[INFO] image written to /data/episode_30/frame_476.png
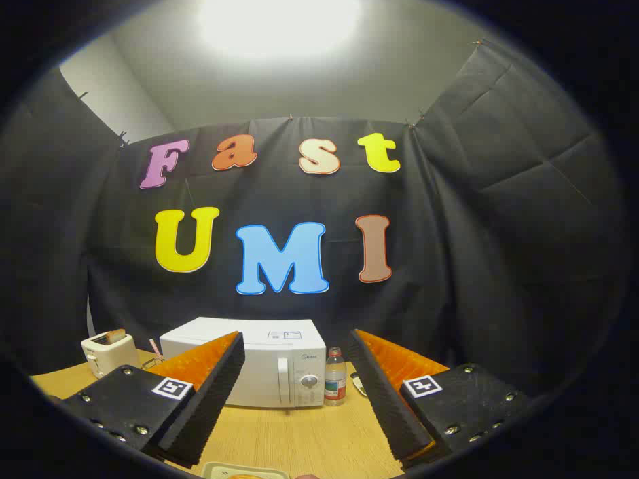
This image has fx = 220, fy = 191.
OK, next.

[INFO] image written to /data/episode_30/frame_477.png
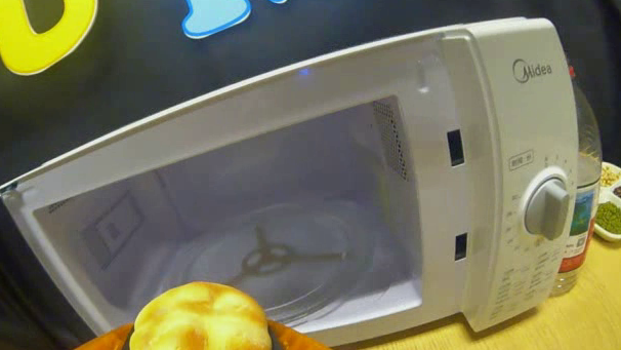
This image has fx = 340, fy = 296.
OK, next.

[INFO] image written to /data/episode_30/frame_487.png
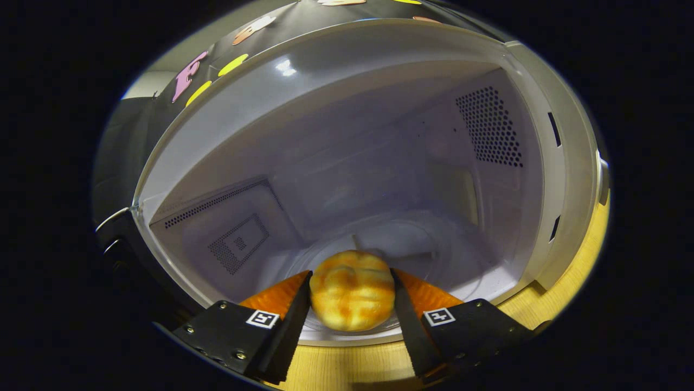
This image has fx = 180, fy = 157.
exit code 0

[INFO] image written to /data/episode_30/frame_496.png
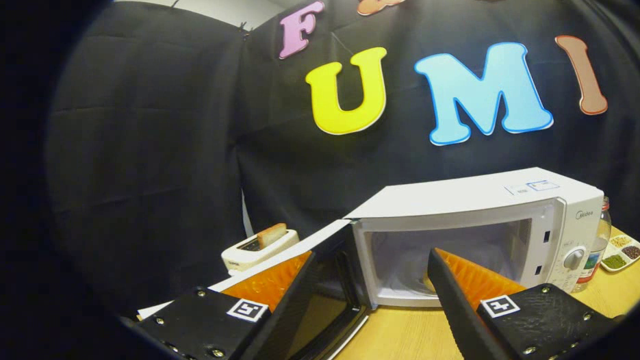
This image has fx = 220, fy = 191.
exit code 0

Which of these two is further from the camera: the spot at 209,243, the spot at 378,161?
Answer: The spot at 209,243
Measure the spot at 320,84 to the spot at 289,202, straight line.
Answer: Approximately 52.2 centimeters
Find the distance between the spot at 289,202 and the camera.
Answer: Approximately 87.6 centimeters
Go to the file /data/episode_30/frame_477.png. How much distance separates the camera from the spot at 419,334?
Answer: Approximately 24.0 centimeters
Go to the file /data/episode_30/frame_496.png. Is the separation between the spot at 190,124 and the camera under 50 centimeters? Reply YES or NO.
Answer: NO
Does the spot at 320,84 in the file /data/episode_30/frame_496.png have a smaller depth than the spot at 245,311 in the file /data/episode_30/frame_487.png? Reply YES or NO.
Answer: NO
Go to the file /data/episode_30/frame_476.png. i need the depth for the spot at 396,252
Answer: Approximately 84.4 centimeters
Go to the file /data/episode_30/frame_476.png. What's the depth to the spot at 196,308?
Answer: Approximately 74.3 centimeters
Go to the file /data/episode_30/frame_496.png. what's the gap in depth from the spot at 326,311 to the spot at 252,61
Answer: Approximately 68.2 centimeters
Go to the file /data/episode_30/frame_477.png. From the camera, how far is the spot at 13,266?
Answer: Approximately 15.4 centimeters
